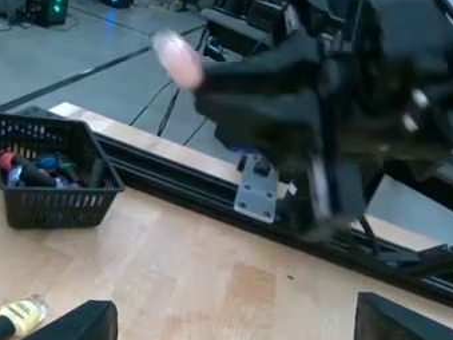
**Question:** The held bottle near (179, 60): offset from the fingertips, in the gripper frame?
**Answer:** left: 2.0 cm; up: 6.3 cm; forward: 18.2 cm

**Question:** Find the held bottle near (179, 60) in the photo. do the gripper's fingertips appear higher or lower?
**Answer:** lower

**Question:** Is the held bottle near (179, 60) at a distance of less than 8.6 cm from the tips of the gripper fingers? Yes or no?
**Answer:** no

